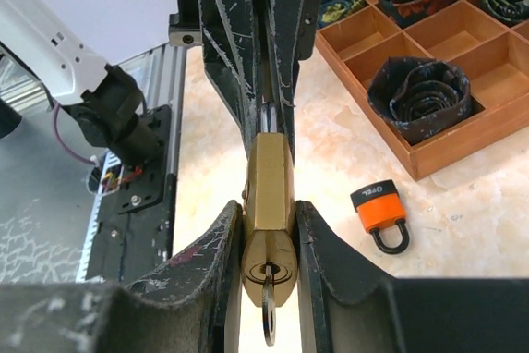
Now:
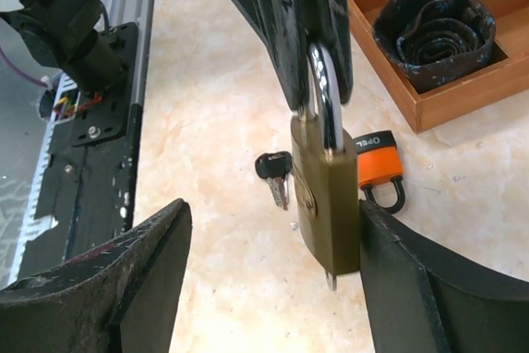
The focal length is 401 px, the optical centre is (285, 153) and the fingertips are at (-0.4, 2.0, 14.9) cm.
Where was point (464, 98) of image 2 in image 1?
[453, 146]
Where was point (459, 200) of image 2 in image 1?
[458, 236]
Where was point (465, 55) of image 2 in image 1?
[447, 110]
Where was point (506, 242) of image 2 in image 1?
[503, 271]
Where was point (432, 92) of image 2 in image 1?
[422, 144]
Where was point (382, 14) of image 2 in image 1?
[374, 82]
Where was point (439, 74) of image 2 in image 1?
[426, 128]
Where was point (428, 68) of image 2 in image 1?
[415, 124]
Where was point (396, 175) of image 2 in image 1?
[399, 218]
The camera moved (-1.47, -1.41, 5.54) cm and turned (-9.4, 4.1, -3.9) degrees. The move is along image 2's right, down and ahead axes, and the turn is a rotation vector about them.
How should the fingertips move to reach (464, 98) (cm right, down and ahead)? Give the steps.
Match in image 1: (453, 146)
Lens distortion: small
Without the rotation = (453, 146) rotated by (9.4, -4.1, 3.9) degrees = (425, 91)
Disparity in x = 425 - 464 = -39 px
Pixels from centre = 425 - 285 = 140 px
Depth = (focal length * move right - pixels from centre * move ahead) / disparity = (401 * (-1.47) - 140 * 5.54) / (-39) = (-589.47 - 775.6) / (-39) = -1365.07 / (-39) = 35.0 cm
Right of the camera = (x - centre x) * depth / focal length = (464 - 285) * 35.0 / 401 = 15.6 cm
Down from the camera = (y - centre y) * depth / focal length = (98 - 153) * 35.0 / 401 = -4.8 cm
Offset = (right, down, depth) - fingertips = (15.6, -4.8, 35.0) - (-0.4, 2.0, 14.9) = (16.0, -6.8, 20.1) cm
Would the fingertips close on that exact spot? no
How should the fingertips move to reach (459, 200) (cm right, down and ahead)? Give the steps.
Match in image 1: (458, 236)
Lens distortion: small
Without the rotation = (458, 236) rotated by (9.4, -4.1, 3.9) degrees = (418, 178)
Disparity in x = 418 - 459 = -41 px
Pixels from centre = 418 - 285 = 133 px
Depth = (focal length * move right - pixels from centre * move ahead) / disparity = (401 * (-1.47) - 133 * 5.54) / (-41) = (-589.47 - 736.82) / (-41) = -1326.29 / (-41) = 32.3 cm
Right of the camera = (x - centre x) * depth / focal length = (459 - 285) * 32.3 / 401 = 14.0 cm
Down from the camera = (y - centre y) * depth / focal length = (200 - 153) * 32.3 / 401 = 3.8 cm
Offset = (right, down, depth) - fingertips = (14.0, 3.8, 32.3) - (-0.4, 2.0, 14.9) = (14.4, 1.8, 17.4) cm
Would the fingertips close on that exact spot? no
